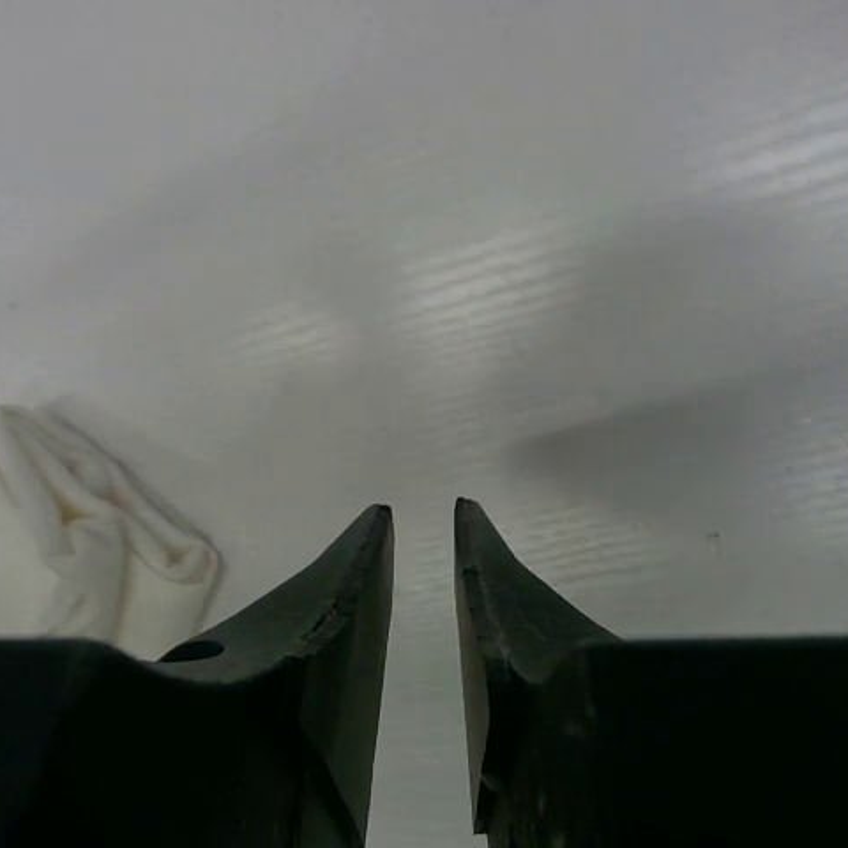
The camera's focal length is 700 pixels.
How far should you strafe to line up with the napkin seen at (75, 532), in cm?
left: 13.0 centimeters
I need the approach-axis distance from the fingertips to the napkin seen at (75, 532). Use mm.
about 53 millimeters
